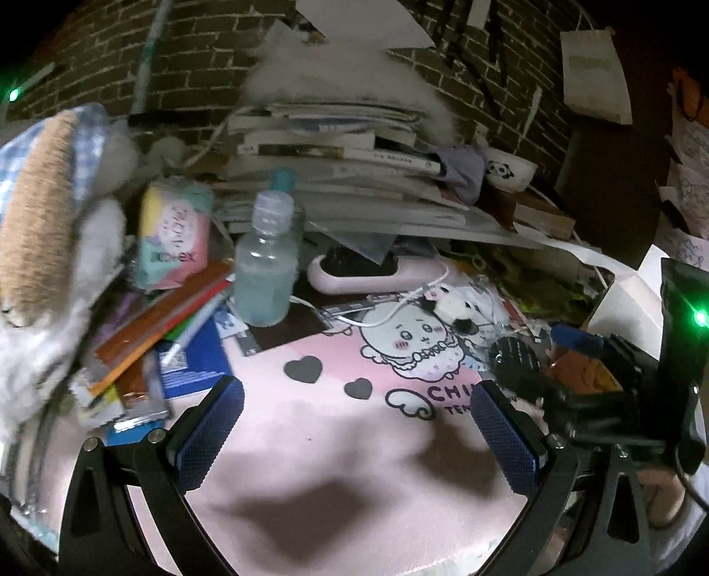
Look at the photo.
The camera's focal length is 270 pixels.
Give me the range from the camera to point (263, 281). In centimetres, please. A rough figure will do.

approximately 19 centimetres

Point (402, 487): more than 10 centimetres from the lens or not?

yes

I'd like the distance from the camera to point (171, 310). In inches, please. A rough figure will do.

approximately 7 inches

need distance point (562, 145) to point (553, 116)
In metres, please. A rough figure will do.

approximately 0.11 metres

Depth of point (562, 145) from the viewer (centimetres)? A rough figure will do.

approximately 58 centimetres

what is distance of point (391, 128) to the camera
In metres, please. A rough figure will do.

approximately 0.32 metres

